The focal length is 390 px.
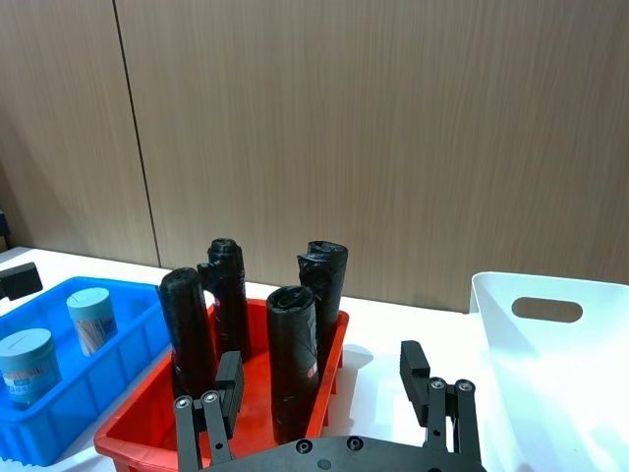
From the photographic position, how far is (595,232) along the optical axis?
0.501 meters

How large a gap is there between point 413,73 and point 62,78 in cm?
60.3

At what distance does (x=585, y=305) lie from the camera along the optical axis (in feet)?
1.489

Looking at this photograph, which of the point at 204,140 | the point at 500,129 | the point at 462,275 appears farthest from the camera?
the point at 204,140

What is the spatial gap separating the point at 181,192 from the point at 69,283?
0.756ft

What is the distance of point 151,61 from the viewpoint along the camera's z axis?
618mm

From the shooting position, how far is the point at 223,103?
60.6cm

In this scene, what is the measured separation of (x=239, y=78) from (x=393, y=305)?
1.411 ft

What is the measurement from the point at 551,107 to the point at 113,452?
22.77 inches

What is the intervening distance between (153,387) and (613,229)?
1.889ft

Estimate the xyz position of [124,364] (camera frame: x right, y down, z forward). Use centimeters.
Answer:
(-22.0, 14.9, 44.9)

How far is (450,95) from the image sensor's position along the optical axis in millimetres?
501

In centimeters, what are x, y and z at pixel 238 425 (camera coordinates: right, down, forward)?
(-7.9, 20.0, 40.8)

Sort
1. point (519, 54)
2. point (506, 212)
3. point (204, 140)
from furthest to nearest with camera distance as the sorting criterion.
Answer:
1. point (204, 140)
2. point (506, 212)
3. point (519, 54)

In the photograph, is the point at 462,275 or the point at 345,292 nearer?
the point at 462,275

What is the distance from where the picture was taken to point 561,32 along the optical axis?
440 millimetres

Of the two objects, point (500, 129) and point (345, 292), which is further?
point (345, 292)

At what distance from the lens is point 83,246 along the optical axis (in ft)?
2.661

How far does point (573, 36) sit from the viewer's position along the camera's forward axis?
43.8 centimetres

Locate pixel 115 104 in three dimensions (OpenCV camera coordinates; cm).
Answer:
(-34.2, -22.8, 66.5)

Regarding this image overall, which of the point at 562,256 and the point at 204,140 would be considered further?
the point at 204,140

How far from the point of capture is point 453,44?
479 millimetres

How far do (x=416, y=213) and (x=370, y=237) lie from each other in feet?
0.264
